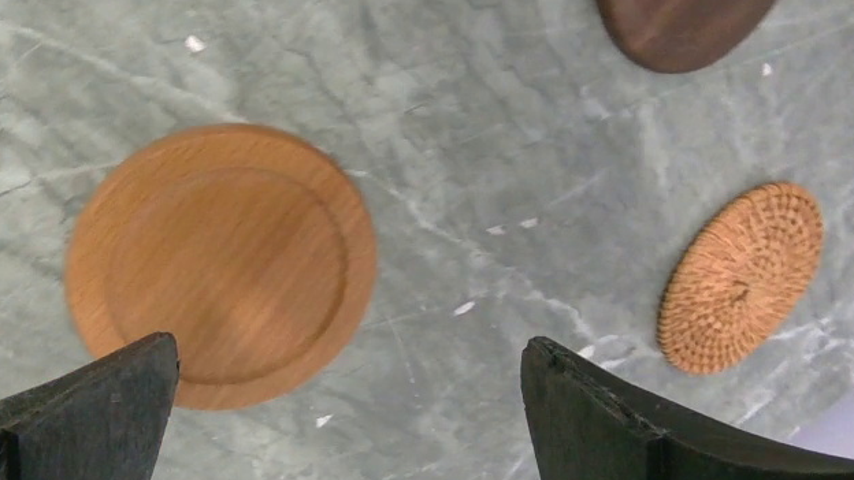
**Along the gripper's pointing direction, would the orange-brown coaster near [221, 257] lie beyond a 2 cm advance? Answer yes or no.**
yes

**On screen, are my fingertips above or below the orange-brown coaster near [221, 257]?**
below

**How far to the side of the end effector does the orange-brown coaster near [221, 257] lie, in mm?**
left 38 mm

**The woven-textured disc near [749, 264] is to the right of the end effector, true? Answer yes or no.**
yes

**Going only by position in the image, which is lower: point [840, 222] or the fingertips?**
the fingertips

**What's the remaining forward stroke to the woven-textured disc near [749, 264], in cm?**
9.8 cm

